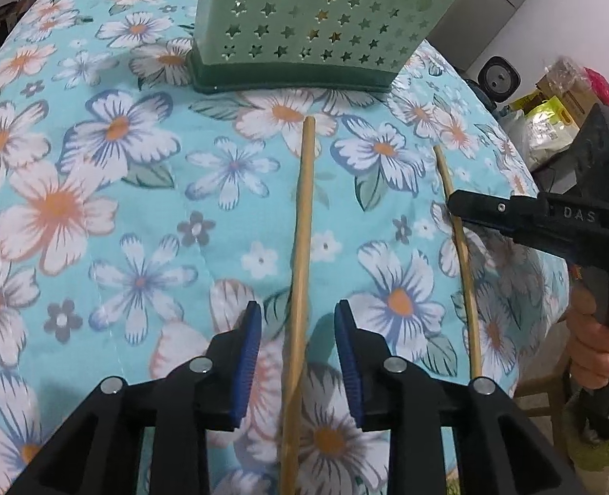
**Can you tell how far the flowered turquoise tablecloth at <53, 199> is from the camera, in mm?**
Around 106 mm.

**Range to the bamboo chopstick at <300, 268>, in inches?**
Around 5.4 in.

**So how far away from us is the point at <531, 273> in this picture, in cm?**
Around 21.6 cm.

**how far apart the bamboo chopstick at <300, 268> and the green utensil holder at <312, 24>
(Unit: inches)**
Around 6.0 in.

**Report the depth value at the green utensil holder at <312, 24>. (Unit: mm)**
Around 153 mm.

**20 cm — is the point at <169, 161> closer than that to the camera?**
Yes.

